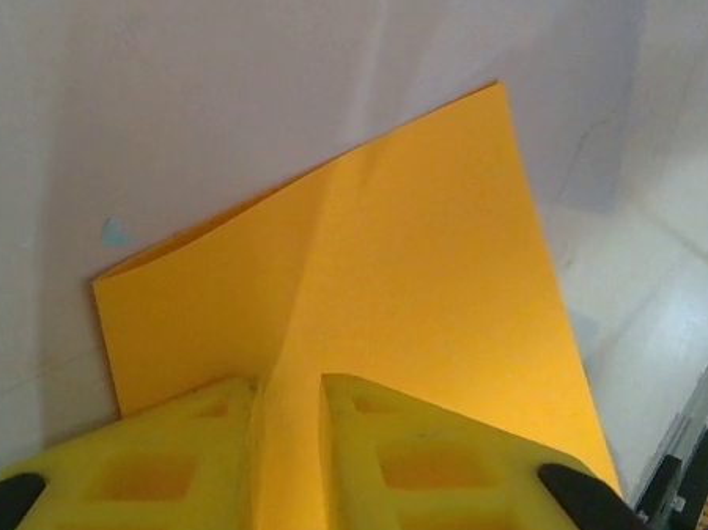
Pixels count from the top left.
Determine the left-right offset of the paper seen at x=392, y=269 from the fingertips. Tell me briefly. Should be 19 millimetres right.
How far must the end effector move forward until its tips are level with the paper seen at x=392, y=269? Tell me briefly. Estimated 27 millimetres.
If I want the jaws centered on the paper seen at x=392, y=269 vertically in the wrist view, how far up or down do I go? Tell me briefly. About 6 millimetres up.
